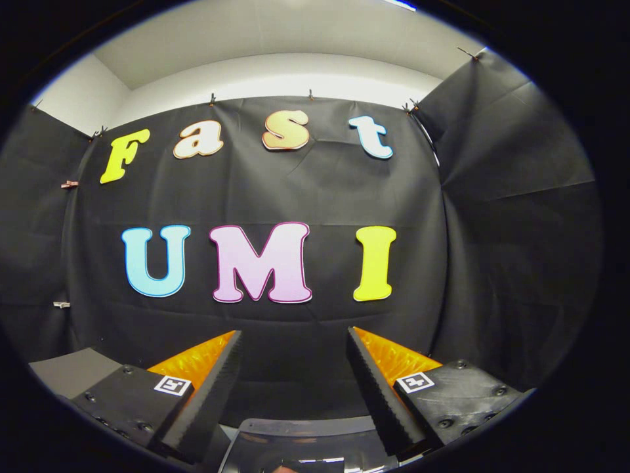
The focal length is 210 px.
How far apart are the point at (x=199, y=103) and the point at (x=307, y=315) in real space, point to point in inches?
It comes to 46.7 inches.
How far apart are the point at (x=425, y=166) and the point at (x=375, y=142) in real space, point to point in inches?
It comes to 10.1 inches.
How far apart are the point at (x=301, y=85) and the point at (x=150, y=152) in real space, point to point in inches?
It comes to 32.0 inches.
From where the camera is, is the point at (x=375, y=142) the more distant one compared to the point at (x=307, y=315)?
yes
How far is the point at (x=199, y=103) from me, looking through this camera in inches?
Somewhere near 29.1 inches.
Which is the closer of the two, the point at (x=301, y=85) or the point at (x=150, y=152)?
That would be the point at (x=150, y=152).
